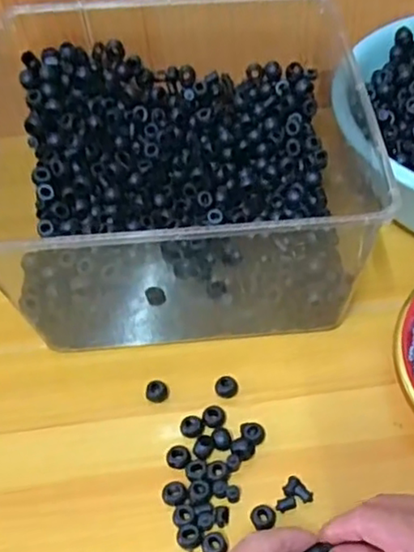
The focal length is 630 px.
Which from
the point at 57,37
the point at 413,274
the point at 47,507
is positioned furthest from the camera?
the point at 57,37

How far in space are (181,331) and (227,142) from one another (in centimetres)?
19.3

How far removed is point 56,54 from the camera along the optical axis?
23.35 inches

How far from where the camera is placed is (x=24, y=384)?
51.3 centimetres

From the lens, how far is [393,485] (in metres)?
0.436

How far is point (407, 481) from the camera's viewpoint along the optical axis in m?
0.437

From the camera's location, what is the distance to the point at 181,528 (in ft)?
1.351

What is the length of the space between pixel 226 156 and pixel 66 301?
22.7cm

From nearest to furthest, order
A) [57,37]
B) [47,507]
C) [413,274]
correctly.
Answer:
1. [47,507]
2. [413,274]
3. [57,37]

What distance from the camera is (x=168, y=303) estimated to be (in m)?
0.537

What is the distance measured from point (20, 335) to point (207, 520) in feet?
0.758

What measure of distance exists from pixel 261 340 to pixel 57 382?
0.560ft

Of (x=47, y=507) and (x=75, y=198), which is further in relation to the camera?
(x=75, y=198)

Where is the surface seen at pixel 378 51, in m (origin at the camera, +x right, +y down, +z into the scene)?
(0.166, -0.209, 0.632)

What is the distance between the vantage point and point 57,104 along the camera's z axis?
0.588 m

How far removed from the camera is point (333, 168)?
0.609m

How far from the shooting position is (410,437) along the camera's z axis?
457 millimetres

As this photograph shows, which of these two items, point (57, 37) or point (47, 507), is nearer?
point (47, 507)

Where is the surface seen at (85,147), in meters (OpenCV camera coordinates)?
(-0.103, -0.106, 0.583)

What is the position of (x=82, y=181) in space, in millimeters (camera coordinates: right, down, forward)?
(-105, -77, 574)

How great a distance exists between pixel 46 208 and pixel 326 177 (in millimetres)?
255

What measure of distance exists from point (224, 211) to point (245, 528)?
0.960 feet
